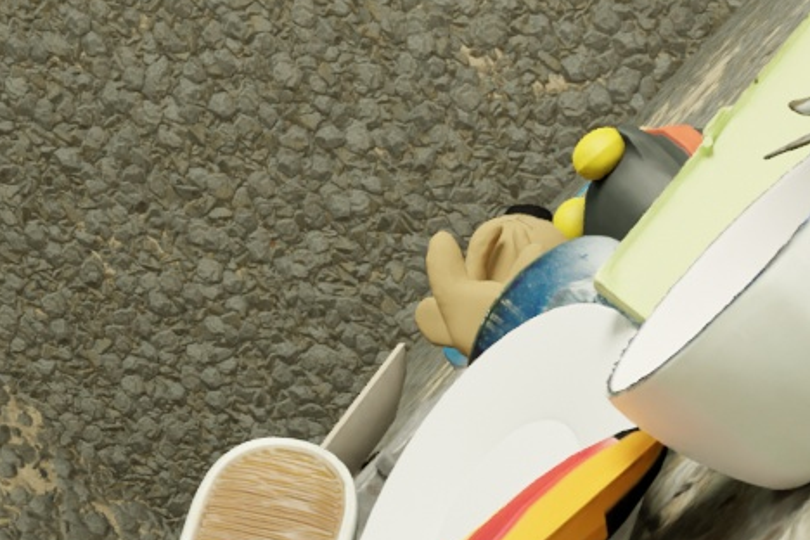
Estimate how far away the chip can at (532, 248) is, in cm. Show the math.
Edge pixels: (422, 331), (680, 158)
Actual size parallel to the image plane ≈ 23.2 cm
Size in the image = √((680 − 422)² + (331 − 158)²) = 311 px
Focal length ≈ 1590 px
Distance from the camera = focal length × actual size / size in the image = 1590 × 23.2 / 311 = 118.6 cm
